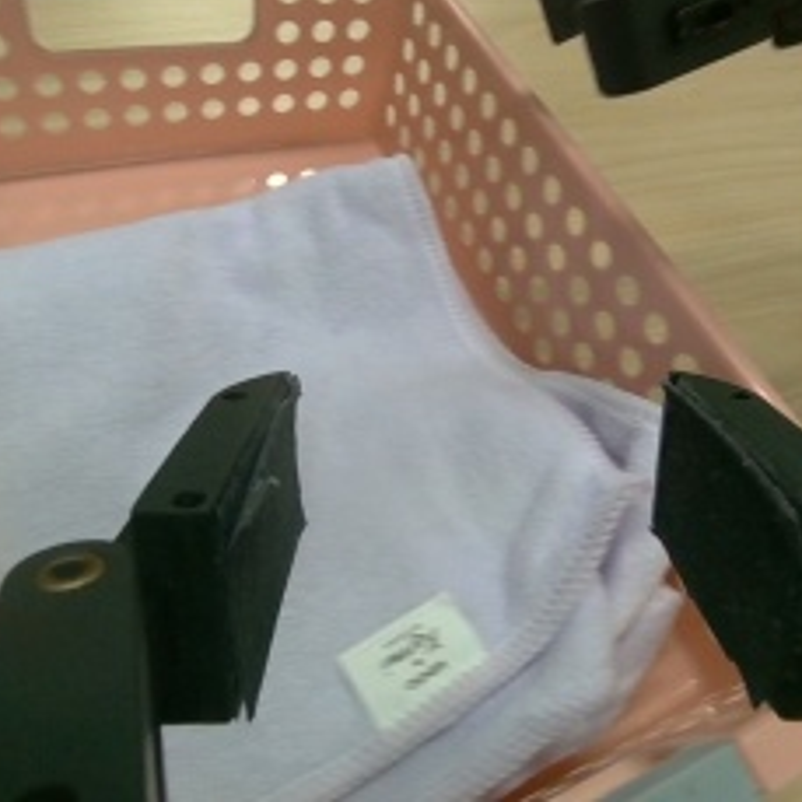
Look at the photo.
Find the true width of the small white label at pixel (404, 667). Report lengths in cm.
Answer:
2.1cm
What's the span of the small white label at pixel (404, 667) along its longest direction? Report lengths in cm.
Answer:
3.4cm
What's the camera's distance to the towel at pixel (481, 565)? Report lengths in cm.
Answer:
21.3cm
Work out how far the small white label at pixel (404, 667) is from the camera's viewpoint. Report lengths in cm.
Answer:
19.7cm
